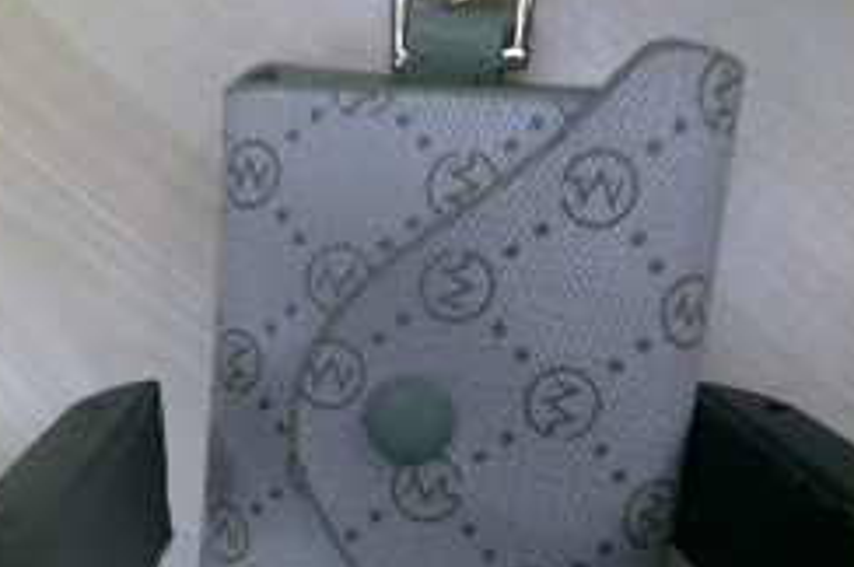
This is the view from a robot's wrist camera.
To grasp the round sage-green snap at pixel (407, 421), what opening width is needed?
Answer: 0.010m
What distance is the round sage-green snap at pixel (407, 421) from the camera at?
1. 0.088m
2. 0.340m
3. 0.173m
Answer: 1
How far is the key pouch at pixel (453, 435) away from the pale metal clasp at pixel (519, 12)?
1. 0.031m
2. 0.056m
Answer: 2
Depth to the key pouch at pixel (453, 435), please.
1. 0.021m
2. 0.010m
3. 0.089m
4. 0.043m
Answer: 3
